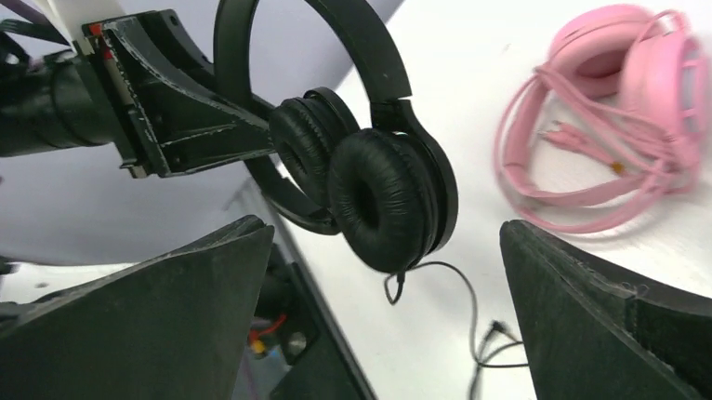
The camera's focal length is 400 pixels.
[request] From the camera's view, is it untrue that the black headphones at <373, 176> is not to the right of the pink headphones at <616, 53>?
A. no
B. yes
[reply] A. no
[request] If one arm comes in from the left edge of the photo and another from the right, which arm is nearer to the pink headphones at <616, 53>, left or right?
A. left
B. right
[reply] B. right
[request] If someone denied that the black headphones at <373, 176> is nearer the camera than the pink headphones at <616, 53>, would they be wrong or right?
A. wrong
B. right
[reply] A. wrong
